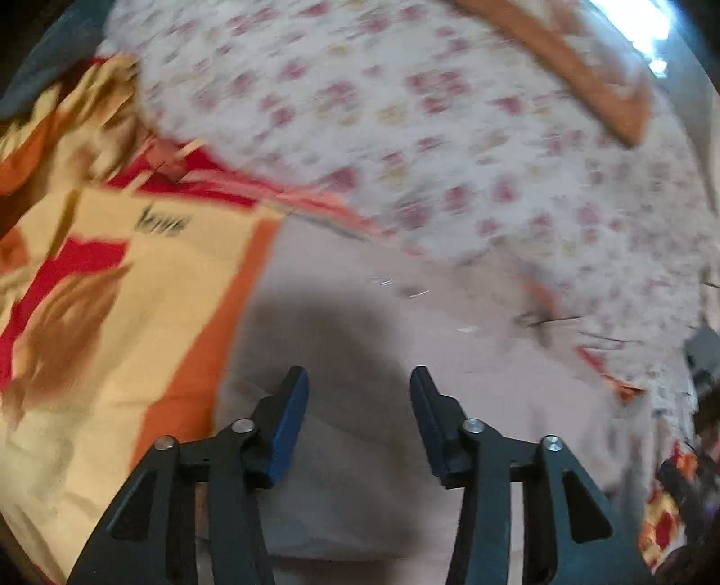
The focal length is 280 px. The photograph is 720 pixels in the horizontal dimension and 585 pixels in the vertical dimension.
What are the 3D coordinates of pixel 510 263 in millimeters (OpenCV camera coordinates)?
(152, -39, 250)

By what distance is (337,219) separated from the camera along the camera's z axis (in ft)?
0.82

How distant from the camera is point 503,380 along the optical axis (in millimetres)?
201

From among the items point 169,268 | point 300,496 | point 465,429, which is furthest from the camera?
point 169,268

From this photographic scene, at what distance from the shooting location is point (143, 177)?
183mm

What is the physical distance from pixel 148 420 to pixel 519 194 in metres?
0.36

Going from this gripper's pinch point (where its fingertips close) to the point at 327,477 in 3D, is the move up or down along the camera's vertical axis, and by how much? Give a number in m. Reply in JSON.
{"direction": "down", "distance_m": 0.047}

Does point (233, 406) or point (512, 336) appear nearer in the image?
point (233, 406)

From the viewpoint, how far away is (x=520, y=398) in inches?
7.69

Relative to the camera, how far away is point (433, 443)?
0.262 feet

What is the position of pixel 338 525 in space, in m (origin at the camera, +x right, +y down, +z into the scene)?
(-0.010, 0.101, 0.095)

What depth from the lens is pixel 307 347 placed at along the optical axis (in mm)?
151

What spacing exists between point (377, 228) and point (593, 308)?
331mm

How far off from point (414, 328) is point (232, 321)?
0.12 m

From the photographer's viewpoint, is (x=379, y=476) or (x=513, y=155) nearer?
(x=379, y=476)

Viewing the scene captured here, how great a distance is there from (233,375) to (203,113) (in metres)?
0.28

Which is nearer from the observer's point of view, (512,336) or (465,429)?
(465,429)

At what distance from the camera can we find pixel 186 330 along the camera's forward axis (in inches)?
5.14

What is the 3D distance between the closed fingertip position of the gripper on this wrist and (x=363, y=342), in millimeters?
40

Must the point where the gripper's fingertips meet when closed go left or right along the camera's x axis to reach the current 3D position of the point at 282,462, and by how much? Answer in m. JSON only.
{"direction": "left", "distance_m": 0.024}

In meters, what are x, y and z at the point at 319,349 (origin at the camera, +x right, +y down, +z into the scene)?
(-0.023, 0.027, 0.153)

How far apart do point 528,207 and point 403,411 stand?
0.846 ft

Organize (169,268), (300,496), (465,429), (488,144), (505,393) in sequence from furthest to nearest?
(488,144) → (505,393) → (169,268) → (300,496) → (465,429)

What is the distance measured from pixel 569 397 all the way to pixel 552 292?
12.1 cm

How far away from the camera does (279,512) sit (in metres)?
0.09

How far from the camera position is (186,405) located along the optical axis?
107 mm

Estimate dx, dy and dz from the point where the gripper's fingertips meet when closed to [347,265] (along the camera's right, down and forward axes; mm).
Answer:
(-9, -61, 63)
